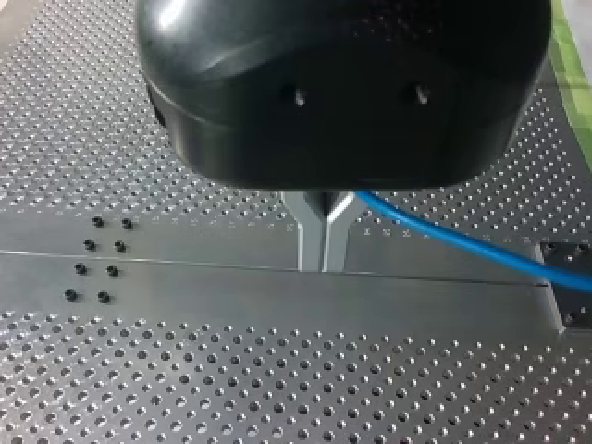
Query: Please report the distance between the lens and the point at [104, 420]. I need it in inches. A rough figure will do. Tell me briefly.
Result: From the lens, the point at [104, 420] is about 17 inches away.
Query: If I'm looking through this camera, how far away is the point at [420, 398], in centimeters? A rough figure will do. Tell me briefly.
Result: The estimated depth of the point at [420, 398] from the camera is 46 centimeters.
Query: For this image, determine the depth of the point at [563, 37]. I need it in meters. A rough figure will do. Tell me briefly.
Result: The estimated depth of the point at [563, 37] from the camera is 0.83 meters.
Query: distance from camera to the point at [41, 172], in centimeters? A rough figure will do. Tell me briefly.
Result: Measured from the camera, the point at [41, 172] is 62 centimeters away.
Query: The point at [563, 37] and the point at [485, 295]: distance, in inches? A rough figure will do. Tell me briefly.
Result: The straight-line distance between the point at [563, 37] and the point at [485, 295] is 20 inches.
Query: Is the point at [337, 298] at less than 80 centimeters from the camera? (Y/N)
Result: Y
